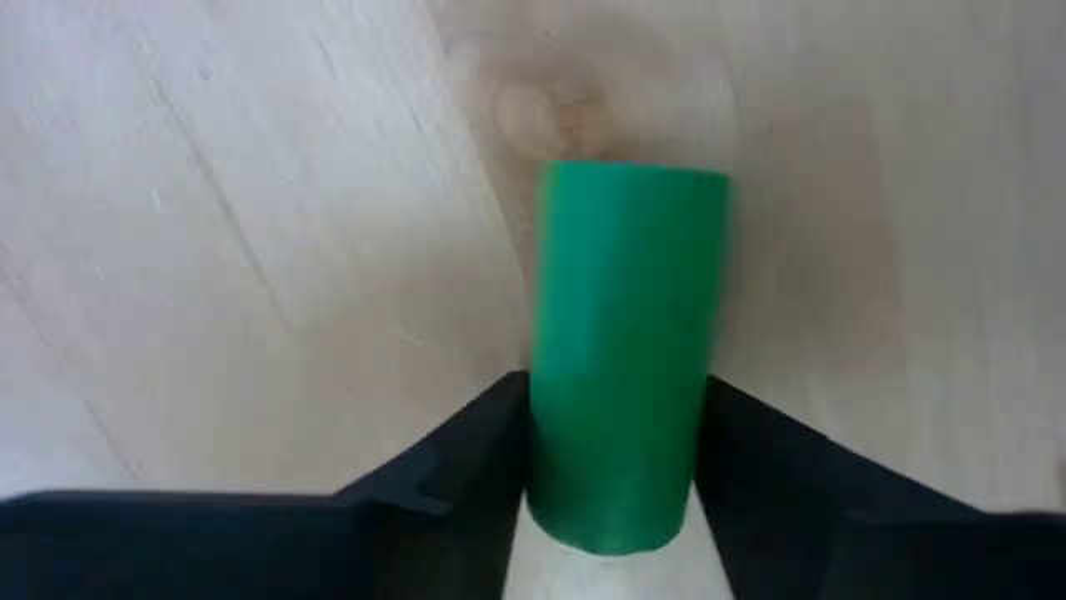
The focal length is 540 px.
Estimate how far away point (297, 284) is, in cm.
10.1
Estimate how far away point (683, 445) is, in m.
0.086
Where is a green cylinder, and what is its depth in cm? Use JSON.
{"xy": [635, 217], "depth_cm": 7.5}
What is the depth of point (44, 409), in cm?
10.7
